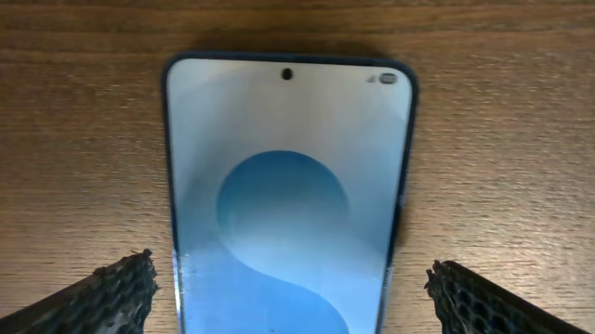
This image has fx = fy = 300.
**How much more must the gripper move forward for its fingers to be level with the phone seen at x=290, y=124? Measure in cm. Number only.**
1.9

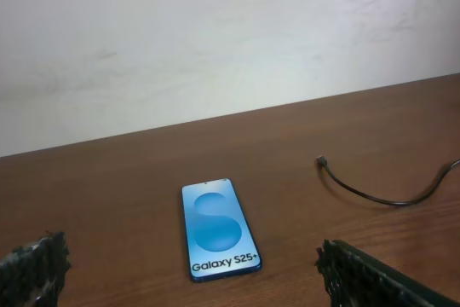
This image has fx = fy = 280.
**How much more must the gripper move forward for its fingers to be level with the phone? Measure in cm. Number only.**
15.6

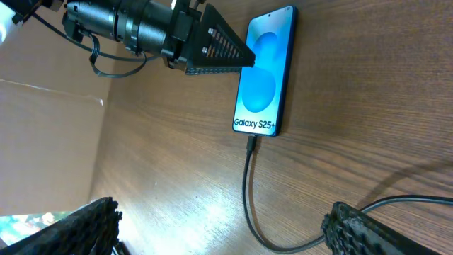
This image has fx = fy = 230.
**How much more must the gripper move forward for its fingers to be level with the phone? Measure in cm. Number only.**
21.4

